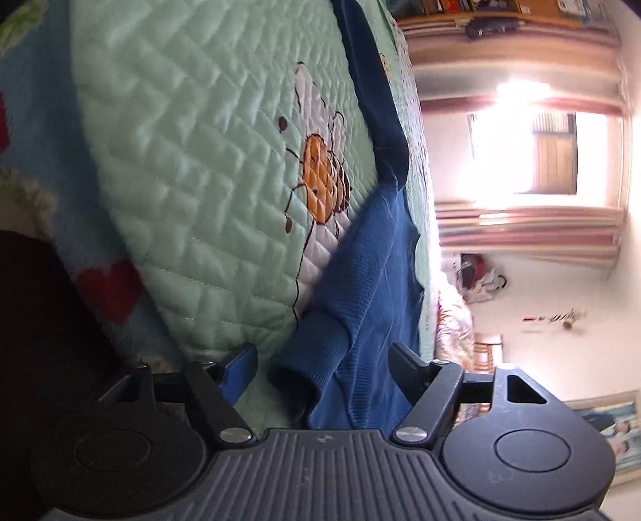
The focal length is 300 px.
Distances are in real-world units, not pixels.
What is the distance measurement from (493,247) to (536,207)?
56.9cm

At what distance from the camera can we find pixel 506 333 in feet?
7.107

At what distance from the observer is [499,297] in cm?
257.1

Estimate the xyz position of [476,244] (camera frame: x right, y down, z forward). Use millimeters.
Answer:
(1386, -290, 2464)

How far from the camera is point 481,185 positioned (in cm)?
230.4

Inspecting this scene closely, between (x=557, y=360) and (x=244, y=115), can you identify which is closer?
(x=244, y=115)

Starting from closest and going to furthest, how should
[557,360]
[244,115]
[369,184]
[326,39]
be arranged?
1. [244,115]
2. [326,39]
3. [369,184]
4. [557,360]

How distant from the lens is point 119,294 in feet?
0.256

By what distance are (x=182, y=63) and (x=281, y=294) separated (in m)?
0.114

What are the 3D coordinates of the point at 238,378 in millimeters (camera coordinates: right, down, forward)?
(-32, 38, 106)

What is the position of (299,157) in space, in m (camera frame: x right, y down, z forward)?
(-0.014, -0.068, 0.163)

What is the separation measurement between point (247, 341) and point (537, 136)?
3478 millimetres

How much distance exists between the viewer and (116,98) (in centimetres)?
6.2

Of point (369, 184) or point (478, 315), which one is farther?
point (478, 315)

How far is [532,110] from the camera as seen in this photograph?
168.1 centimetres

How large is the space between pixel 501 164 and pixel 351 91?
2.529 meters

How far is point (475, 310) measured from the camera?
253.7cm

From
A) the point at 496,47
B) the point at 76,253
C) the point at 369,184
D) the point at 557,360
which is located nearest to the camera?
the point at 76,253

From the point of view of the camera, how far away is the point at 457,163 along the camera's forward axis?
2268mm

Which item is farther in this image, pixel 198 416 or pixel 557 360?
pixel 557 360

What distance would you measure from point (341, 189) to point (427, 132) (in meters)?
2.390

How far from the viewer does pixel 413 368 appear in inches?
4.23

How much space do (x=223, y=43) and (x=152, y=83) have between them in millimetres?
48
